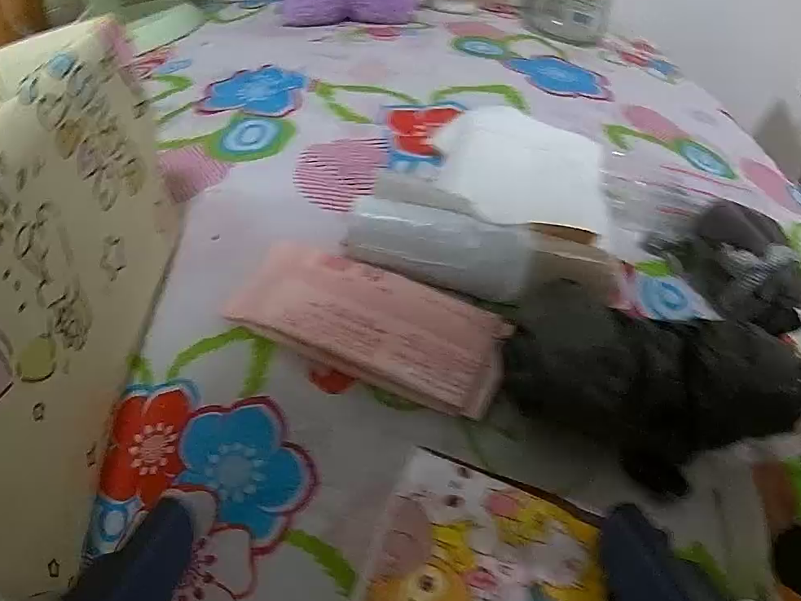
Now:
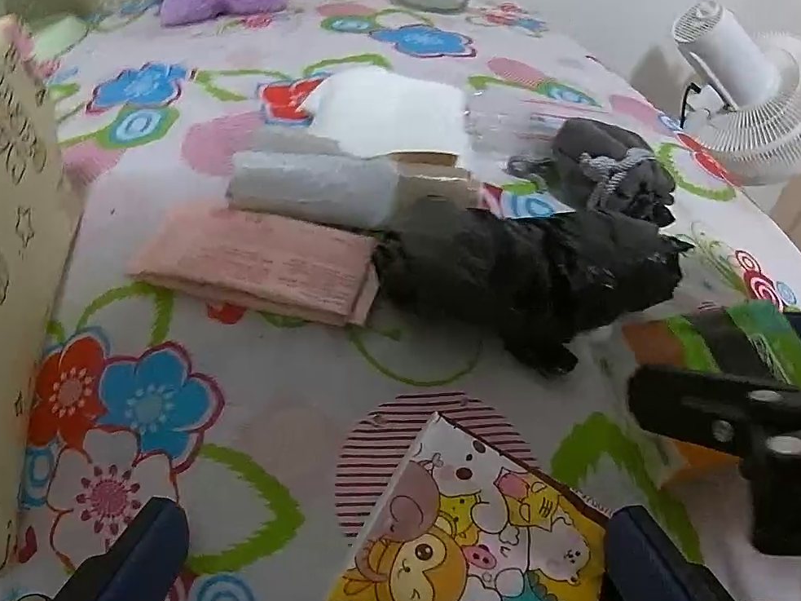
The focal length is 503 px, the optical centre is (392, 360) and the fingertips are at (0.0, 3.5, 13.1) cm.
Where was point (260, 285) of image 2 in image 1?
[370, 359]
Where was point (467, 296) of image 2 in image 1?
[597, 417]
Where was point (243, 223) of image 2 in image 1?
[357, 279]
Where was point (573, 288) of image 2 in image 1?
[701, 407]
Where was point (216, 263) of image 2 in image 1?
[323, 324]
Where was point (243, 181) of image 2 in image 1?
[362, 232]
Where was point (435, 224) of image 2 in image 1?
[573, 332]
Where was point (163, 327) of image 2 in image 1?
[258, 378]
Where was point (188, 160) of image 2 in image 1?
[302, 185]
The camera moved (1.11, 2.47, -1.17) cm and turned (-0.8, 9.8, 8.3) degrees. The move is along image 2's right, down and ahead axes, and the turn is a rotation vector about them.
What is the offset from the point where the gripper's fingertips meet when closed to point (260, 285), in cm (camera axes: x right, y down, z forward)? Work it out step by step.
In image 1: (370, 359)
Lens distortion: small
Corrected for the turn = (370, 359) rotated by (0.8, -9.8, -8.3) degrees = (282, 361)
Shift in y = 361 - 285 = 76 px
Pixels from centre = 361 - 360 = 1 px
Depth = (focal length * move down - pixels from centre * move ahead) / shift = (503 * 2.47 - 1 * (-1.17)) / 76 = (1242.41 - (-1.17)) / 76 = 1243.58 / 76 = 16.4 cm
Right of the camera = (x - centre x) * depth / focal length = (260 - 392) * 16.4 / 503 = -4.3 cm
Down from the camera = (y - centre y) * depth / focal length = (285 - 360) * 16.4 / 503 = -2.4 cm
Offset = (right, down, depth) - fingertips = (-4.3, -2.4, 16.4) - (0.0, 3.5, 13.1) = (-4.3, -5.9, 3.3) cm
Is that point where the fingertips would close? no
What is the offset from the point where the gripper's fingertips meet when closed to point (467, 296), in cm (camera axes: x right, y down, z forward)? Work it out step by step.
In image 1: (597, 417)
Lens distortion: small
Corrected for the turn = (597, 417) rotated by (0.8, -9.8, -8.3) degrees = (508, 385)
Shift in y = 385 - 296 = 89 px
Pixels from centre = 385 - 360 = 25 px
Depth = (focal length * move down - pixels from centre * move ahead) / shift = (503 * 2.47 - 25 * (-1.17)) / 89 = (1242.41 - (-29.25)) / 89 = 1271.66 / 89 = 14.3 cm
Right of the camera = (x - centre x) * depth / focal length = (467 - 392) * 14.3 / 503 = 2.1 cm
Down from the camera = (y - centre y) * depth / focal length = (296 - 360) * 14.3 / 503 = -1.8 cm
Offset = (right, down, depth) - fingertips = (2.1, -1.8, 14.3) - (0.0, 3.5, 13.1) = (2.1, -5.3, 1.2) cm
Is that point where the fingertips would close? no
